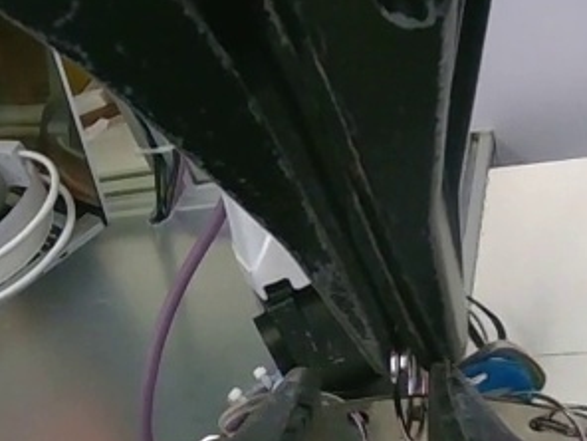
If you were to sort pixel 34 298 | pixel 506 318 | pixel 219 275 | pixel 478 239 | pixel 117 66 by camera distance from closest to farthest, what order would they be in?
pixel 117 66
pixel 506 318
pixel 478 239
pixel 219 275
pixel 34 298

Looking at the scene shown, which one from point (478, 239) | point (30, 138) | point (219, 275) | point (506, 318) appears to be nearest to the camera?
point (506, 318)

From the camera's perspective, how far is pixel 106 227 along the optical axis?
80.6 cm

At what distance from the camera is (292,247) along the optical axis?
0.392ft

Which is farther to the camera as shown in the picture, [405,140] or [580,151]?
[580,151]

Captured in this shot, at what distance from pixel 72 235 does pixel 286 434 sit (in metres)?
0.697

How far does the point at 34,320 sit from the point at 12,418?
10.9 centimetres

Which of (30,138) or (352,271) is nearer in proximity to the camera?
(352,271)

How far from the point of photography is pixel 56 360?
26.46 inches

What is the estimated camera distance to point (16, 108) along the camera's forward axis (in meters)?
0.867

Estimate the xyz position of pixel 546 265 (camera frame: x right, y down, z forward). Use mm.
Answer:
(174, 31, 574)

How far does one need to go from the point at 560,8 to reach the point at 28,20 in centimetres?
63.1

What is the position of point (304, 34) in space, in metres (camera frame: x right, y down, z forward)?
(0.001, -0.019, 0.091)

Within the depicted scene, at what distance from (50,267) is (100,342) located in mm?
134

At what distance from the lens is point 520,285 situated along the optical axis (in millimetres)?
566

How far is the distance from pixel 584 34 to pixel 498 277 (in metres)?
0.221

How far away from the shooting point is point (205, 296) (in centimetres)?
67.6

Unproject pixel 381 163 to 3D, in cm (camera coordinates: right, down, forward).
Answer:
(1.1, -0.7, 10.6)

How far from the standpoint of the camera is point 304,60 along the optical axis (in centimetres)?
9.5

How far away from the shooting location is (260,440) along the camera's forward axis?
0.346ft

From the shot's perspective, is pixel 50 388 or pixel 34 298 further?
pixel 34 298

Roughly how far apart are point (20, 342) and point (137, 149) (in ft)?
0.660

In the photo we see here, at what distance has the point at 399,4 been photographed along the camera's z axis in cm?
8.8
